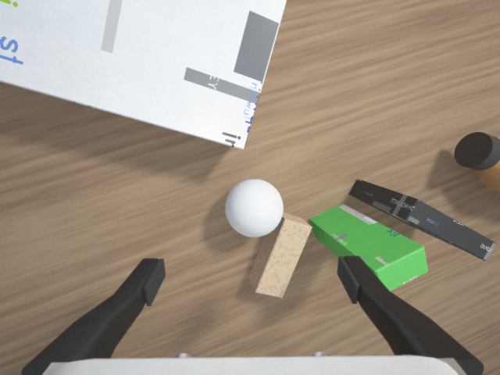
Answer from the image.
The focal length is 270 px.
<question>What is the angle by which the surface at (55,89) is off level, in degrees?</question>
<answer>About 0°.</answer>
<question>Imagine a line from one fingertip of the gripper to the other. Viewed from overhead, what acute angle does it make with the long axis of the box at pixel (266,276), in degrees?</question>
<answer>About 68°.</answer>
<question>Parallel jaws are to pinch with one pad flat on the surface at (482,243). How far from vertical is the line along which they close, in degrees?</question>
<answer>About 0°.</answer>
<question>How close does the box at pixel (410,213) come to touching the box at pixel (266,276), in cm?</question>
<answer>About 5 centimetres.</answer>
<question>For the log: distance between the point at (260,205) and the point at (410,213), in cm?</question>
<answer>About 10 centimetres.</answer>
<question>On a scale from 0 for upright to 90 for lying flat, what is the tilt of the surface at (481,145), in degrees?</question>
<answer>About 0°.</answer>
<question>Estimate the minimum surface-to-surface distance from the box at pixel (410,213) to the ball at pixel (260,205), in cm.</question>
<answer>About 7 centimetres.</answer>
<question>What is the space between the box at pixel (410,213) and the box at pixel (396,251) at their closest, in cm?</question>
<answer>About 1 centimetre.</answer>
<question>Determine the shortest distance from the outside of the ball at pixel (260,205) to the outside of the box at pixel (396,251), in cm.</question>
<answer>About 4 centimetres.</answer>
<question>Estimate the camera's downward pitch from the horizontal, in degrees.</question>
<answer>About 71°.</answer>
